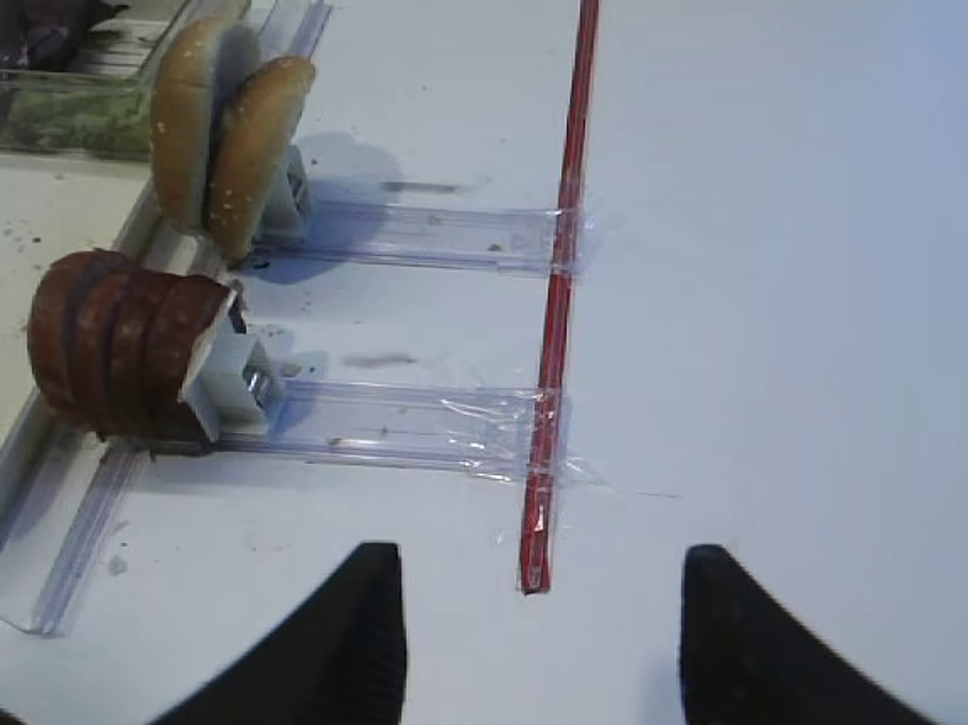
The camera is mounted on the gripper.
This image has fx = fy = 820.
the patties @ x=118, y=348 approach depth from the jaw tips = 16.5 cm.
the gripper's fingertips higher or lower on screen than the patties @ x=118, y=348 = Lower.
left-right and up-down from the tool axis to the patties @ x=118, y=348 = Left: 14.5 cm, then down: 2.7 cm.
